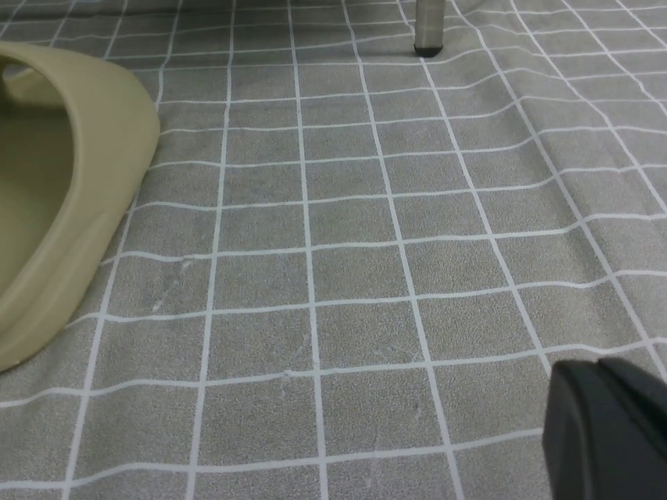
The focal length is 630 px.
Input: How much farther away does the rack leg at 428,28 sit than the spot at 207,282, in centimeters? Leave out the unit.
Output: 16.4
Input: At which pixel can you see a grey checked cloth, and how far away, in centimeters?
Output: 370,278, 31.0 cm
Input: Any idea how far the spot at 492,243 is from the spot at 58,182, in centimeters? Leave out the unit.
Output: 23.5
